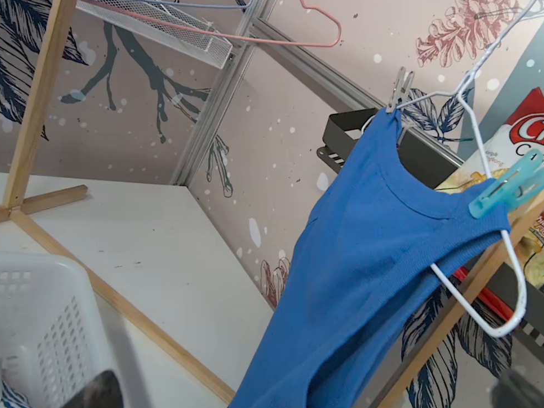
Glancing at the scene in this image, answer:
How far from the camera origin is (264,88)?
2.813 ft

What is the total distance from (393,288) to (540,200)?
17.0 centimetres

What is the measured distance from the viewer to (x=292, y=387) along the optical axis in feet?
1.013

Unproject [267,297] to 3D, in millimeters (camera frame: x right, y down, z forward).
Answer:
(-5, 184, 824)

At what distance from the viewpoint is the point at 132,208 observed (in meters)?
0.793

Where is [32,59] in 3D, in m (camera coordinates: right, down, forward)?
(-0.417, -0.239, 0.678)

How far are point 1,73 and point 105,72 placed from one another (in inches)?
6.49

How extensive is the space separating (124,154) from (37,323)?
1.605 feet

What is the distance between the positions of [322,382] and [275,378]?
4.68 inches

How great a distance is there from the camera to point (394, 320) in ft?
0.937

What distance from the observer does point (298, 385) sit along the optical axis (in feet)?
0.987

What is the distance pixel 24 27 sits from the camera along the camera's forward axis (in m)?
0.642

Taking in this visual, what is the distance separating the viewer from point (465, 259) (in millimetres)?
248

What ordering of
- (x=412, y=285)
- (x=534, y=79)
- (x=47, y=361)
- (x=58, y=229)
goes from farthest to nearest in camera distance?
(x=58, y=229)
(x=534, y=79)
(x=47, y=361)
(x=412, y=285)

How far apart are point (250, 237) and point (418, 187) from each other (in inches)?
22.75

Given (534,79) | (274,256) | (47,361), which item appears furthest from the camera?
(274,256)

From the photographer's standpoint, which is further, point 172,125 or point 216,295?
point 172,125

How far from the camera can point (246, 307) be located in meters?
0.727

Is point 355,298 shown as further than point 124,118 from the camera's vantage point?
No

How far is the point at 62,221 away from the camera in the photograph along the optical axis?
0.674 metres

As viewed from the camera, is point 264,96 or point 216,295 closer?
point 216,295

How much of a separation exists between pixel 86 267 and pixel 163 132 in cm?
39.9

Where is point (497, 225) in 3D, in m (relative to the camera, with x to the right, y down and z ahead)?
(0.144, 0.012, 0.227)
